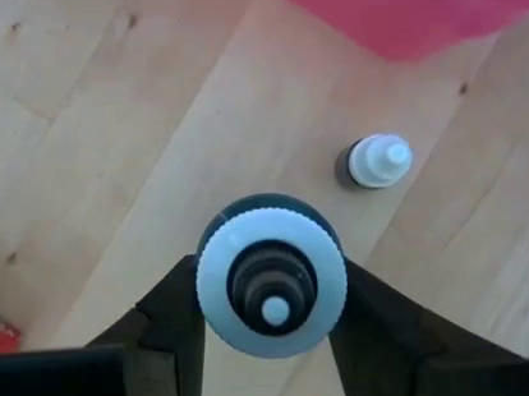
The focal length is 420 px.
Input: The tiny white bottle at <376, 162> width? Answer in a sentence.
Output: The width across the tiny white bottle at <376, 162> works out to 0.8 inches.
Input: Which is at a greater distance from the camera, the white-capped bottle at <271, 275> or the tiny white bottle at <376, 162>? Answer in a sentence.
Output: Of the white-capped bottle at <271, 275> and the tiny white bottle at <376, 162>, the one with the larger depth is the tiny white bottle.
Input: Can you tell how far the tray at <417, 1> is from the camera? Answer in a sentence.
Output: Looking through the camera, the tray at <417, 1> is about 4.5 inches away.
